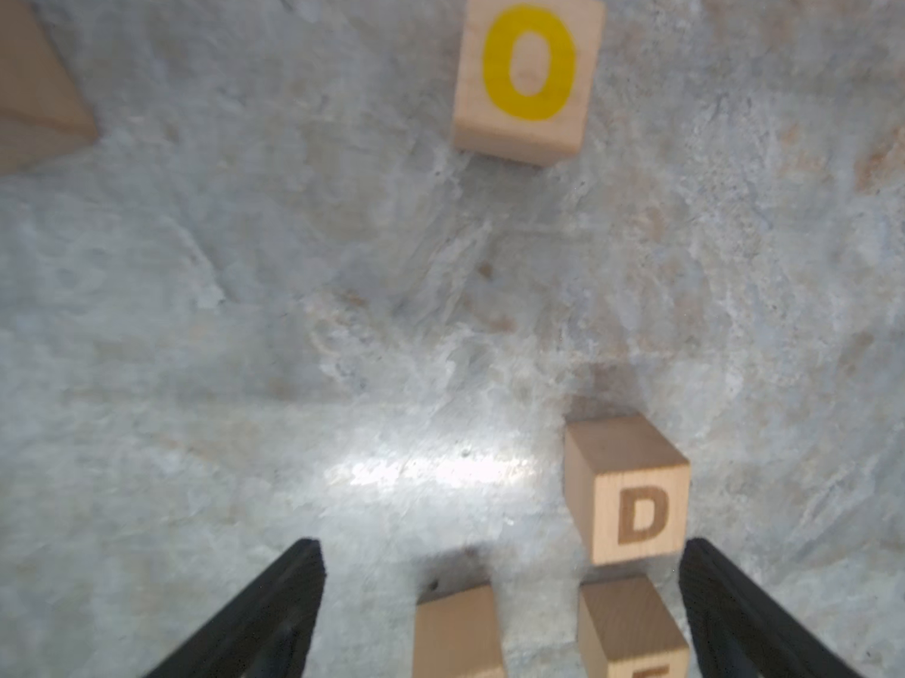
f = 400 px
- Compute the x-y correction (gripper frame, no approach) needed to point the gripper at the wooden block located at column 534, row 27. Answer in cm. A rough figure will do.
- The gripper should go 1 cm right and 10 cm up.
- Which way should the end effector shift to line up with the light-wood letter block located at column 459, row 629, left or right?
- My answer: left.
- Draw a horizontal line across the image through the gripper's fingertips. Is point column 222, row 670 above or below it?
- In the image, point column 222, row 670 is below the gripper's fingertips.
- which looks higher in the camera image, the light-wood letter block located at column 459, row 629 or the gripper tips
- The gripper tips are higher in the camera image.
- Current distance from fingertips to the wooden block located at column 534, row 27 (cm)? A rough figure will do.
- Something like 11 cm.
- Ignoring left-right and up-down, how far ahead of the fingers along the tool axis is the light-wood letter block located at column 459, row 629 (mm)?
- Something like 17 mm.
